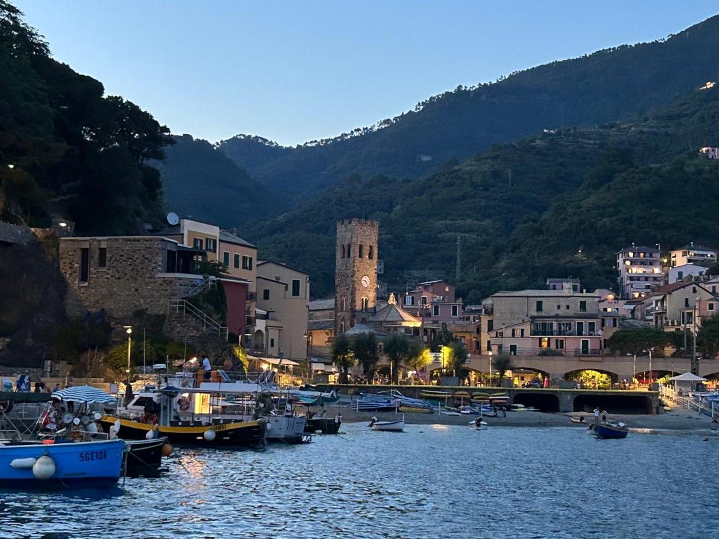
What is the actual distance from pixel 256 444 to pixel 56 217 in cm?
2646

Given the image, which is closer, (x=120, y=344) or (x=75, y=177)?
(x=120, y=344)

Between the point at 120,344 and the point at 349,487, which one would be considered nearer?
the point at 349,487

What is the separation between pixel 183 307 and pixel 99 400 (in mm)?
20501

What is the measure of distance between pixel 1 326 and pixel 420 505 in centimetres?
3116

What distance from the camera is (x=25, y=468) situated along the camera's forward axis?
101ft

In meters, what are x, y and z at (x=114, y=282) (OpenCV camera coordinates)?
(-12.88, 0.71, 61.13)

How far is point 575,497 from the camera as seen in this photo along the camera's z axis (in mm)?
37464

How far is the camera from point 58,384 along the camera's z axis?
52261 mm

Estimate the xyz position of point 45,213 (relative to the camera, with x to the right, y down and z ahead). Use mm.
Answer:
(-18184, -3223, 67496)

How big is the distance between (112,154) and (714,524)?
157 feet

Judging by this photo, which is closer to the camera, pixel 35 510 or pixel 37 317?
pixel 35 510

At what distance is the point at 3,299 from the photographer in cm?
5874

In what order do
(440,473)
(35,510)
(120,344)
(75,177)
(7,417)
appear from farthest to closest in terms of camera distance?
(75,177), (120,344), (440,473), (7,417), (35,510)

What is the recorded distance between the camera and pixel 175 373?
173 feet

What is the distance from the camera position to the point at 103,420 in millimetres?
40622

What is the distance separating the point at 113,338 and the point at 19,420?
21800 millimetres

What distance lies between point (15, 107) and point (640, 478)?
133 feet

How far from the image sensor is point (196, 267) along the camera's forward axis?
6766cm

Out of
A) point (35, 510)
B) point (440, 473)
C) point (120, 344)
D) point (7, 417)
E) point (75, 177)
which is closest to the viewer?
point (35, 510)

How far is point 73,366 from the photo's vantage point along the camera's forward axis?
57.5m

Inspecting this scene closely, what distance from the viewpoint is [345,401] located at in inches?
3101

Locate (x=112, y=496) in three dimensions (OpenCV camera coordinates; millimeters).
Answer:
(-6732, 6190, 31771)
